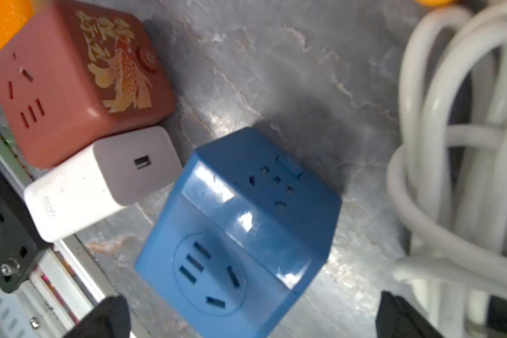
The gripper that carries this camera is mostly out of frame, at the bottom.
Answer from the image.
Is the white charger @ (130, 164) within 3cm of the gripper's line of approach? Format: JSON -> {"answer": false}
How far am I from the blue socket cube, measured at the fingertips? In cm, please. No need to be exact. Format: JSON -> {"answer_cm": 2}
Looking down the gripper's axis, how far ahead of the tips is the white charger? In cm, please. No need to be exact. Format: JSON -> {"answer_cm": 7}
